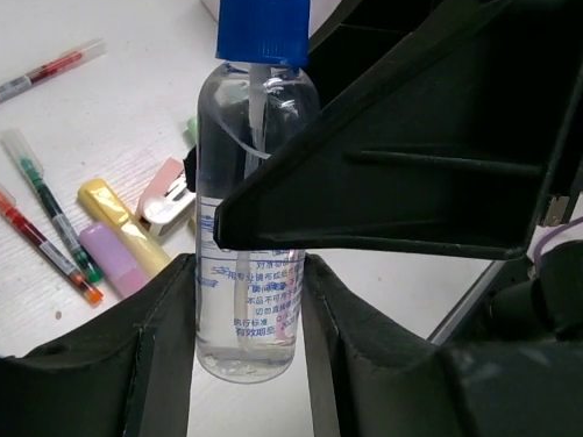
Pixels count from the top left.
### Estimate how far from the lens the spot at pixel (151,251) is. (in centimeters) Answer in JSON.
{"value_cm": 35}

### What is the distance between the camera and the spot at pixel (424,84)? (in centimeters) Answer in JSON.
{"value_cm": 11}

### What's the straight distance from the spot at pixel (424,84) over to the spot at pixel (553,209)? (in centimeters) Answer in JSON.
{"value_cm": 5}

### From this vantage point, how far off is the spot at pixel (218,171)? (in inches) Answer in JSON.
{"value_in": 4}

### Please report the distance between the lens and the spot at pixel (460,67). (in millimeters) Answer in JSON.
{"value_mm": 107}

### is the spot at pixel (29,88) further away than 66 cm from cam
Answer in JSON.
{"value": false}

